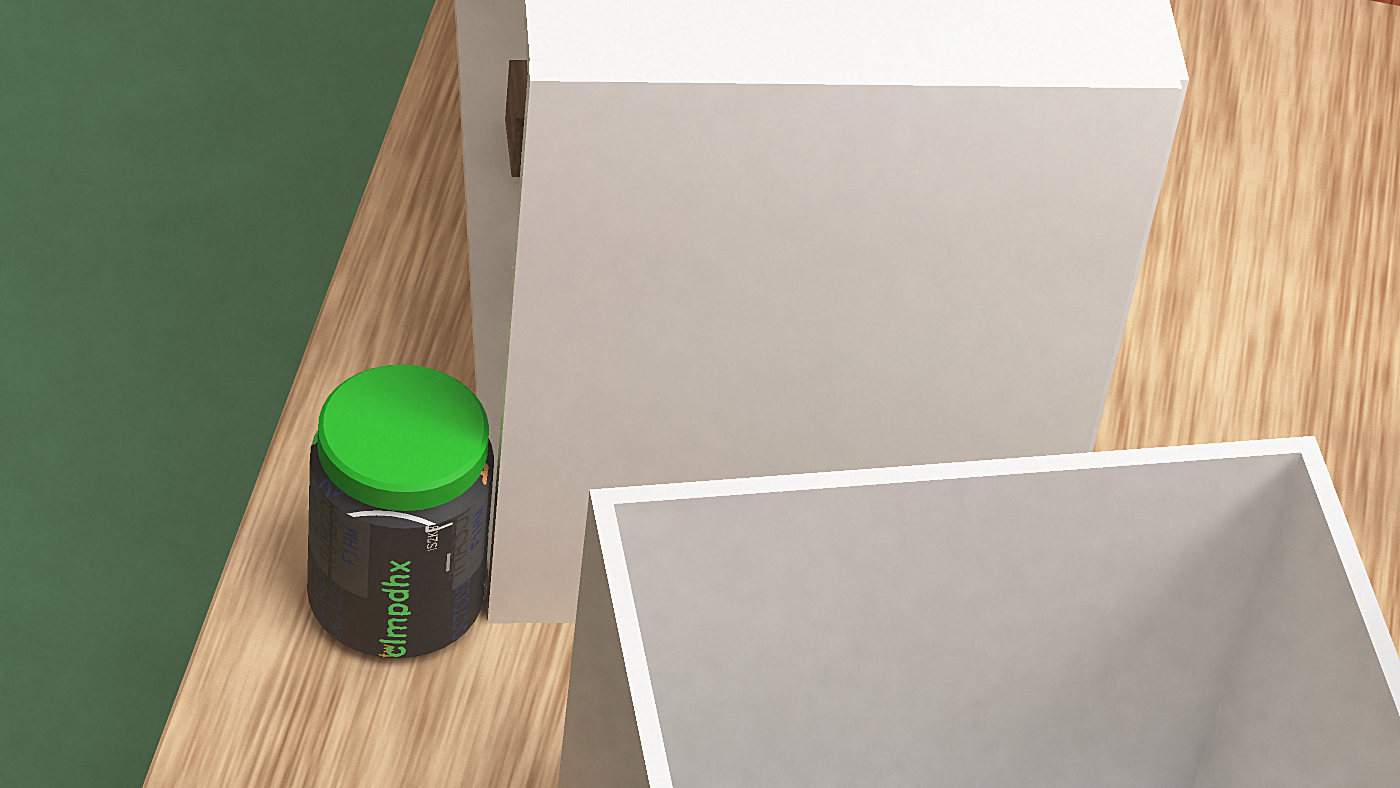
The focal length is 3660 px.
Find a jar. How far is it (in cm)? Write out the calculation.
Position in the image: (399, 511)
Edge pixels: (393, 657), (406, 365)
Span in pixels = √((406 − 393)² + (657 − 365)²) = 292 px
True span ≈ 12.0 cm
Depth = focal length × true span / span in pixels = 3660 × 12.0 / 292 = 150.4 cm
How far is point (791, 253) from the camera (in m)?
1.34
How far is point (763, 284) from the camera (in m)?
1.35
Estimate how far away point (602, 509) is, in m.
1.24
